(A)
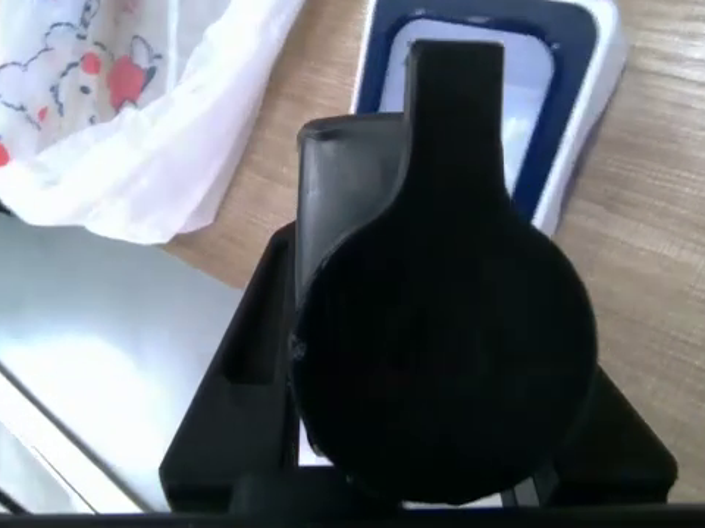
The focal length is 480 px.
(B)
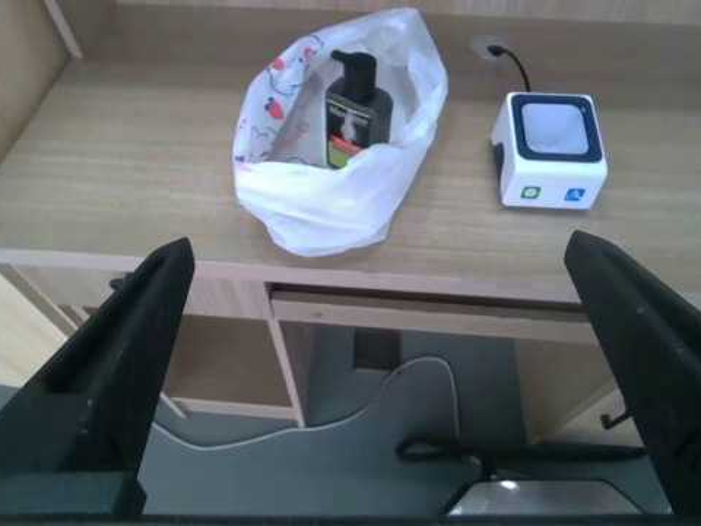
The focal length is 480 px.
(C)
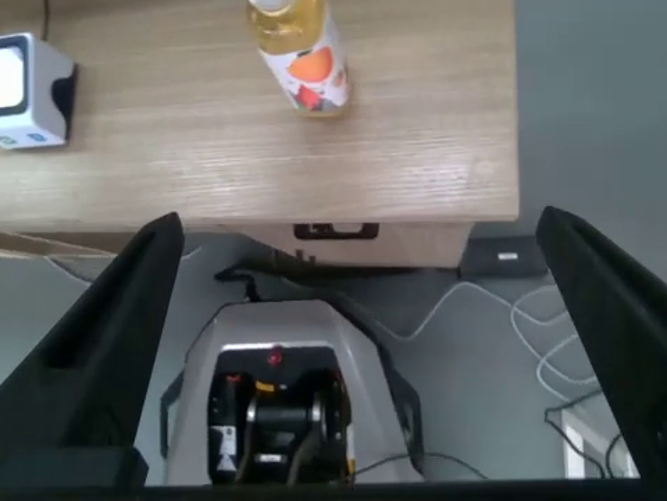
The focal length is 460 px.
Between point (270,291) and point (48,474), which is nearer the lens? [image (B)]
I'd say point (48,474).
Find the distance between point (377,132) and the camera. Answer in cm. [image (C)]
It's roughly 46.7 cm from the lens.
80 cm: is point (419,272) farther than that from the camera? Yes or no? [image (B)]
No
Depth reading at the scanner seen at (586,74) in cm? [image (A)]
Roughly 15.7 cm from the viewpoint.
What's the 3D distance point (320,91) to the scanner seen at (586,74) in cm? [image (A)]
About 16.3 cm apart.
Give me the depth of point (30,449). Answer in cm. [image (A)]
It's 197.6 cm away.
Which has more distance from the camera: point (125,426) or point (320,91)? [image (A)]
Point (125,426), by depth.
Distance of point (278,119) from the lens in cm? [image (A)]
The camera is 30.2 cm from point (278,119).
